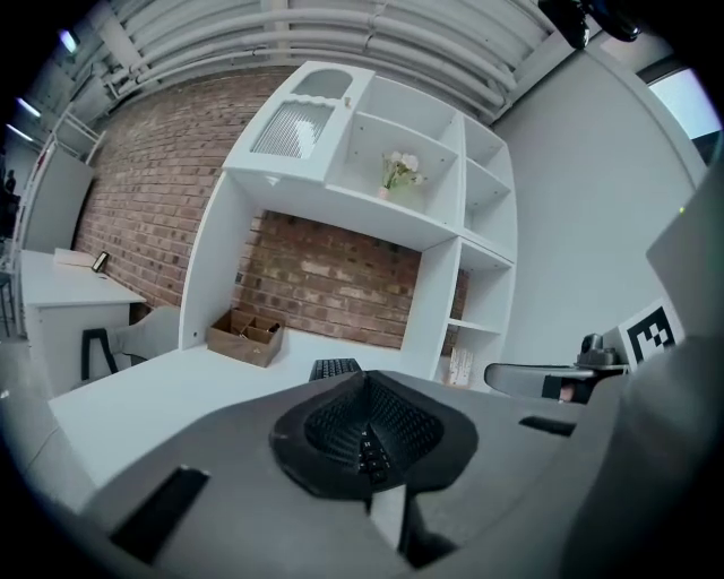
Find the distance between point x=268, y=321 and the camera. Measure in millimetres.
532mm
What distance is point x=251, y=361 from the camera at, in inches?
16.7in
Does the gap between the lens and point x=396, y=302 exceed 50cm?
yep
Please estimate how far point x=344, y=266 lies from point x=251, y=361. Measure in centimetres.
49.8cm
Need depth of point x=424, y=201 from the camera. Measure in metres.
0.704m
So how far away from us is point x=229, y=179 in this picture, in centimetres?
37.5cm
